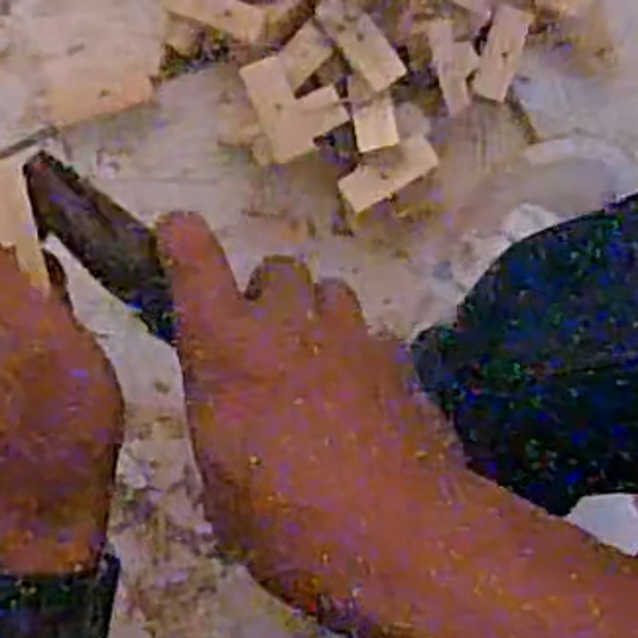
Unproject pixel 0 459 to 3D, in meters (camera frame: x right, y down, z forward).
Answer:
(-0.095, 0.041, 0.357)

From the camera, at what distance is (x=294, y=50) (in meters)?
0.573

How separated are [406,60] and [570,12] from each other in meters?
0.106

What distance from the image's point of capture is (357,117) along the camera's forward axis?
57.0 cm

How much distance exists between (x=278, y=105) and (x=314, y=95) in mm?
19

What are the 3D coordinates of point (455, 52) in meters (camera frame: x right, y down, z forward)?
(0.072, -0.141, 0.587)

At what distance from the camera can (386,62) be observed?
566 millimetres

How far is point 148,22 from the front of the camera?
59.1cm

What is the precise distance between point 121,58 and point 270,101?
0.083 m

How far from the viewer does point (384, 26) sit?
56.1 cm

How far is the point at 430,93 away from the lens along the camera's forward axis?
1.917 feet

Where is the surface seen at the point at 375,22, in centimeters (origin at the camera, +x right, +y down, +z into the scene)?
(2.8, -14.9, 55.8)

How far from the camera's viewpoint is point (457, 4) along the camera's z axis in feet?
1.904

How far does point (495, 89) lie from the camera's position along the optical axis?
1.971 ft

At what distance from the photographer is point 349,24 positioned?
22.01 inches
